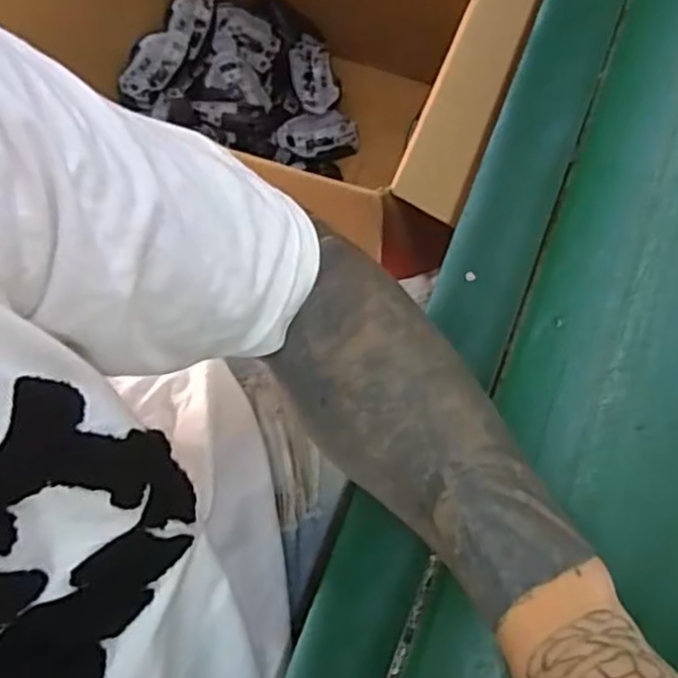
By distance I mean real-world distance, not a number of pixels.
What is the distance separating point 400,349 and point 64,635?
7.14 inches

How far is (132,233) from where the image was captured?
0.250 meters

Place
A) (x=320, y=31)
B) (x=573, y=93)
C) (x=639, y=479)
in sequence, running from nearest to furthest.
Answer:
(x=639, y=479)
(x=573, y=93)
(x=320, y=31)

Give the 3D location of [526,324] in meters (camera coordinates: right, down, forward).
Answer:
(0.111, -0.009, 0.382)

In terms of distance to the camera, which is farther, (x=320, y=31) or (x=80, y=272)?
(x=320, y=31)

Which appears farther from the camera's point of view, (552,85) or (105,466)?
(552,85)

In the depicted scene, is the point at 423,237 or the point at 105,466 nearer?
the point at 105,466

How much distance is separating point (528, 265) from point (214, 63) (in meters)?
0.753

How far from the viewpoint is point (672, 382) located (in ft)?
1.167

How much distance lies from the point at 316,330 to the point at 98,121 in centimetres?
13.2

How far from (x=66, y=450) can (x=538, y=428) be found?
9.14 inches

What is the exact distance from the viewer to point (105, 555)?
297mm

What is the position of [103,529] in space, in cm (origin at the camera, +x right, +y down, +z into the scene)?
(-8.9, 7.4, 29.0)

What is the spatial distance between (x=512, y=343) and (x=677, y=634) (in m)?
0.172

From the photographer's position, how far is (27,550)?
269mm

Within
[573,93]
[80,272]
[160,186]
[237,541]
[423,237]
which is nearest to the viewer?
[80,272]

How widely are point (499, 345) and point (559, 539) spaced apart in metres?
0.129

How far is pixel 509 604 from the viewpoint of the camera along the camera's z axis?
27.2 cm

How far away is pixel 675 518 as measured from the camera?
13.43 inches

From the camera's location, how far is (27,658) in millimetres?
297

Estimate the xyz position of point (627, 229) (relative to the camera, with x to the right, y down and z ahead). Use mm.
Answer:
(174, -66, 380)

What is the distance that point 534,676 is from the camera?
25.9 centimetres

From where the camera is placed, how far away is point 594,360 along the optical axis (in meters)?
0.367
